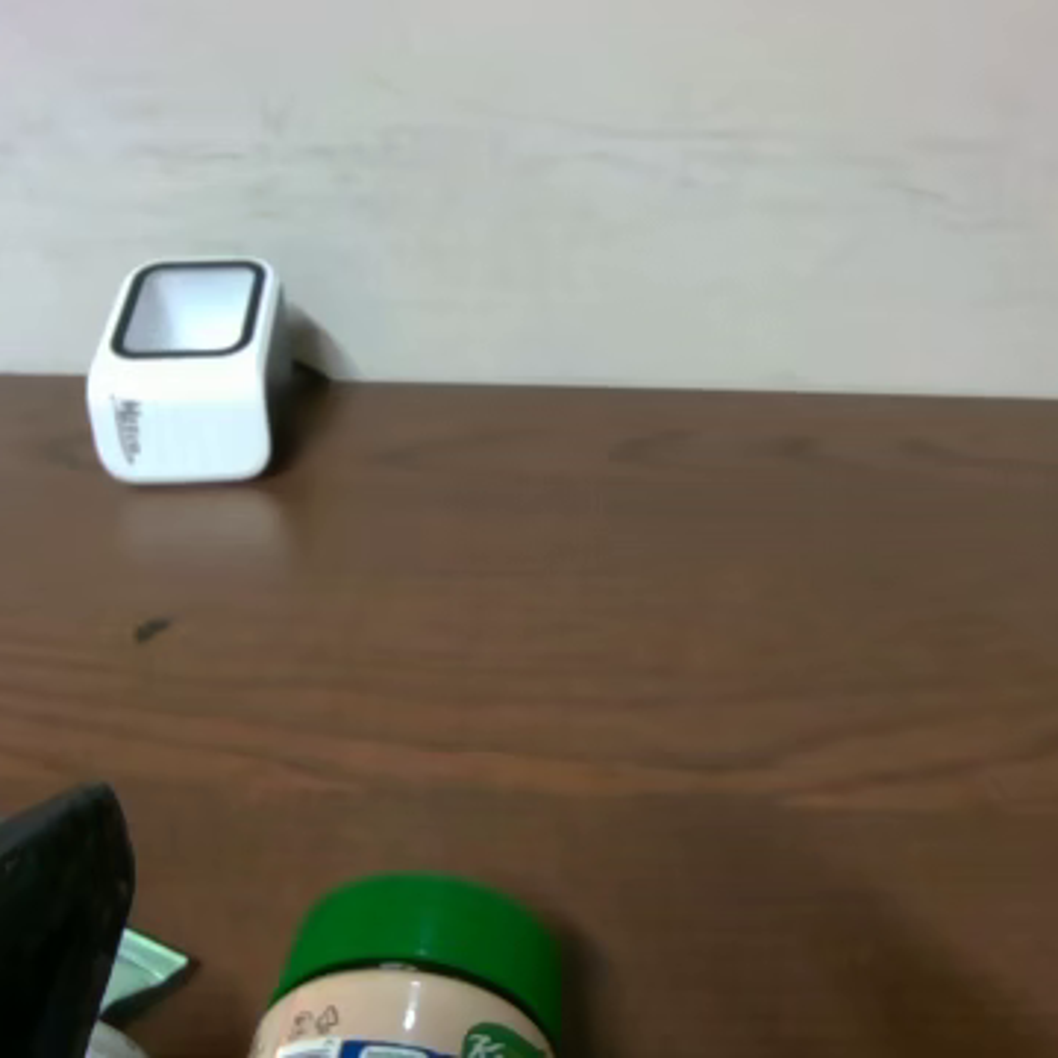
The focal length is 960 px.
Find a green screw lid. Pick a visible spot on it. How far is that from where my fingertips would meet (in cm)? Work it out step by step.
Where the fingertips would meet: at (597, 875), depth ≈ 9.5 cm
Green screw lid: at (421, 921), depth ≈ 20.5 cm
Ahead = object depth − fingertip depth = 20.5 − 9.5 = 11.0 cm
Right of the fingertips ≈ -3.8 cm
Down from the fingertips ≈ 5.1 cm
Distance = √(ahead² + right² + down²) = √(11.0² + (-3.8)² + 5.1²) = 12.7 cm
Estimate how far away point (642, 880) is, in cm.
29.3
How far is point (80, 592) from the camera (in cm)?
42.1
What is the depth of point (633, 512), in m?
0.487
